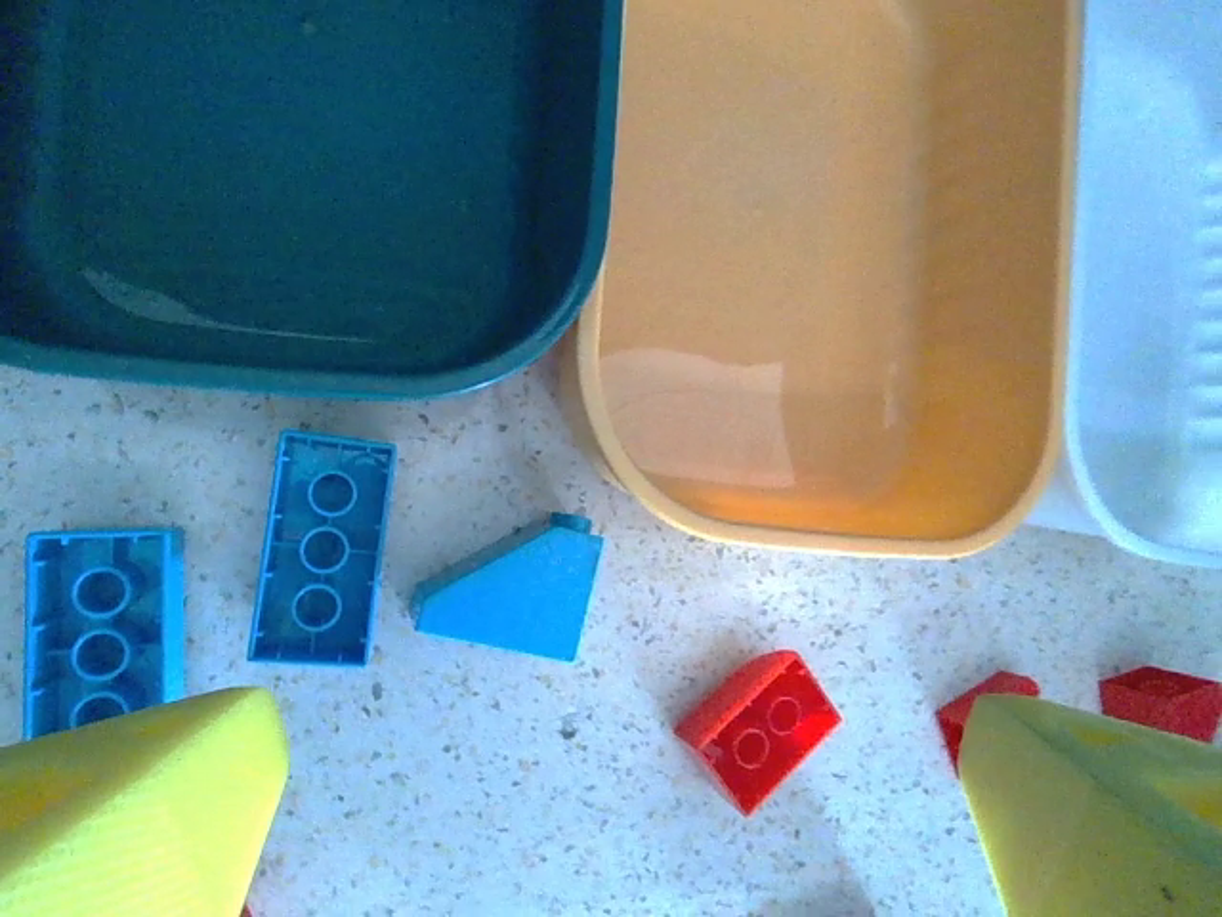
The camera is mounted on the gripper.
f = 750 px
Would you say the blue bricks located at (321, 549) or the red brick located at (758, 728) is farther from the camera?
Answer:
the red brick
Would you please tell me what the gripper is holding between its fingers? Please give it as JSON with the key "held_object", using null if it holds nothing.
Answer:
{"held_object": null}
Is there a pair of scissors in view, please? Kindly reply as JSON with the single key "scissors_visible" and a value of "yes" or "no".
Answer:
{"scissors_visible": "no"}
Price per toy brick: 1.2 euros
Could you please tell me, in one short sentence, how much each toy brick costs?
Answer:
Each toy brick costs 1.2 euros.
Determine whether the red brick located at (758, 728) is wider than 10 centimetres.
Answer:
no
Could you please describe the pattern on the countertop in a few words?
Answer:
Small dark and brownish speckles
